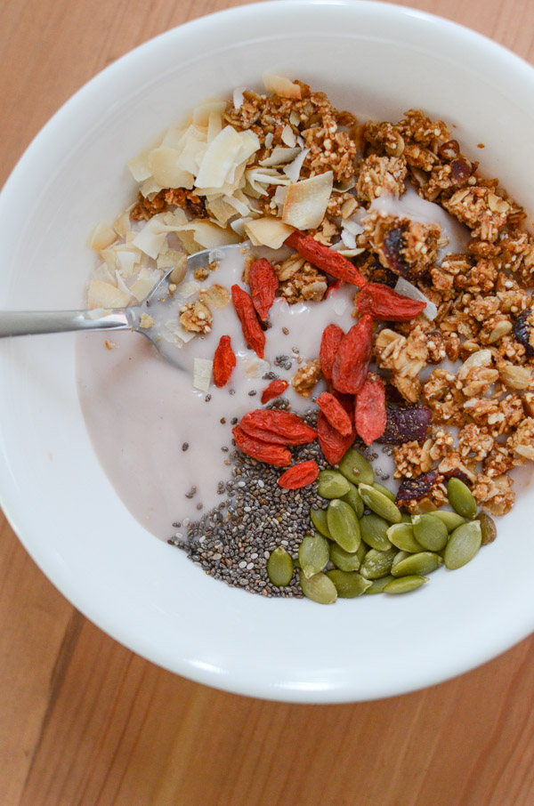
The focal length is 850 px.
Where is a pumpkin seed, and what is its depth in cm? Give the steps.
Location: (343, 525)
Edge pixels: (335, 498), (352, 552)
Span in the image = √((352 - 335)² + (552 - 498)²) = 57 px
True span ≈ 1.4 cm
Distance = focal length · true span / span in the image = 850 · 1.4 / 57 = 20.9 cm
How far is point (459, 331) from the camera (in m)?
0.20
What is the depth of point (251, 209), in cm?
20.3
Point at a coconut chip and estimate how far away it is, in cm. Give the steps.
Location: (308, 201)
Edge pixels: (291, 225), (329, 171)
Span in the image = √((329 - 291)² + (225 - 171)²) = 66 px
True span ≈ 1.5 cm
Distance = focal length · true span / span in the image = 850 · 1.5 / 66 = 19.3 cm
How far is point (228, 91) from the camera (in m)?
0.19
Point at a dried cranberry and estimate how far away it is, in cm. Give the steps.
Location: (406, 424)
Edge pixels: (376, 440), (431, 413)
Span in the image = √((431 - 376)² + (440 - 413)²) = 61 px
True span ≈ 1.4 cm
Distance = focal length · true span / span in the image = 850 · 1.4 / 61 = 19.5 cm
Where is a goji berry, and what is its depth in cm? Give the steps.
Location: (325, 259)
Edge pixels: (289, 236), (364, 283)
Span in the image = √((364 - 289)² + (283 - 236)²) = 89 px
True span ≈ 2.1 cm
Distance = focal length · true span / span in the image = 850 · 2.1 / 89 = 20.1 cm
